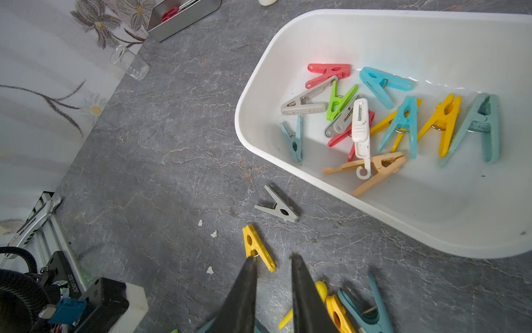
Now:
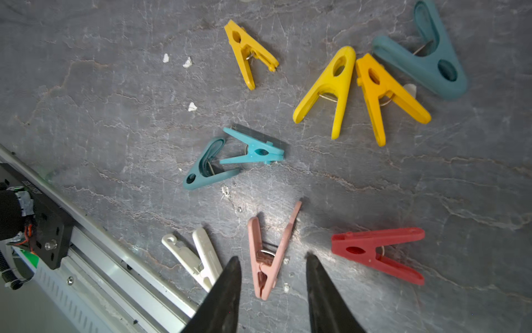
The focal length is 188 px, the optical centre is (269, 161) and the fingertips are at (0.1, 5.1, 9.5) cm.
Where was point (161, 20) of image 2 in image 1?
[203, 194]
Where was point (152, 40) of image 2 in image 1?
[194, 205]
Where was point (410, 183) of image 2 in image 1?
out of view
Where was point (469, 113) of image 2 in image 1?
out of view
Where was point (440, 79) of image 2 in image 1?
out of view
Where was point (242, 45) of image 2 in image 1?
[252, 248]
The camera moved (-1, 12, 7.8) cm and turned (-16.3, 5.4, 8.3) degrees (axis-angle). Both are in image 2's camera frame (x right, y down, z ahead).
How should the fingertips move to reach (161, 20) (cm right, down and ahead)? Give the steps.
Same point in image 1: (203, 194)
Lens distortion: small, but non-square pixels can throw off triangulation
Depth by eye ≈ 19.7 cm
Right of the camera ≈ -11.4 cm
Down from the camera ≈ -13.8 cm
From the fingertips = (right, down, depth) - fingertips = (-11.4, -13.8, 19.7) - (0.1, 5.1, 9.5) = (-11.5, -18.9, 10.2) cm
Between the fingers? no
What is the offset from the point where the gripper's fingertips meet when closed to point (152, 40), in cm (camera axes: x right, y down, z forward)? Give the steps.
Same point in image 1: (194, 205)
Lens distortion: small, but non-square pixels can throw off triangulation
Depth by eye ≈ 20.1 cm
Right of the camera ≈ -12.6 cm
Down from the camera ≈ -12.1 cm
From the fingertips = (right, down, depth) - fingertips = (-12.6, -12.1, 20.1) - (0.1, 5.1, 9.5) = (-12.7, -17.2, 10.6) cm
Between the fingers? no
